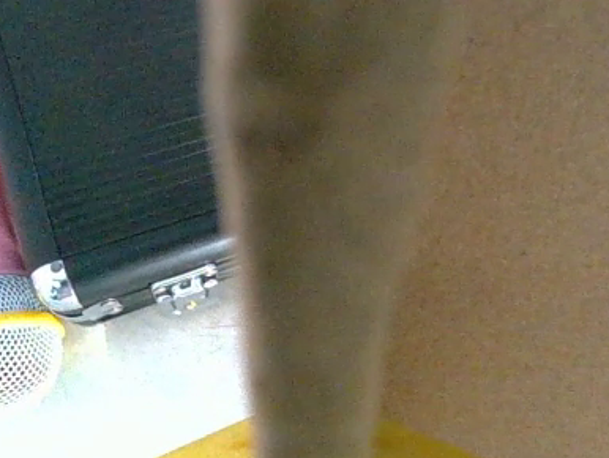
Input: Which is the far one, point (62, 187) or point (141, 382)? Tell me briefly.
Output: Of point (62, 187) and point (141, 382), the one farther from the camera is point (141, 382).
Input: From point (35, 231), how far is point (76, 135)? Tell me briefly.
Output: Measured in 3D, the distance from point (35, 231) to point (76, 135) is 40 millimeters.
Input: Which sits in front relative to the camera, point (98, 450) or point (35, 231)? Tell me briefly.
Output: Comparing how far point (98, 450) and point (35, 231) are from the camera, the nearer is point (35, 231).
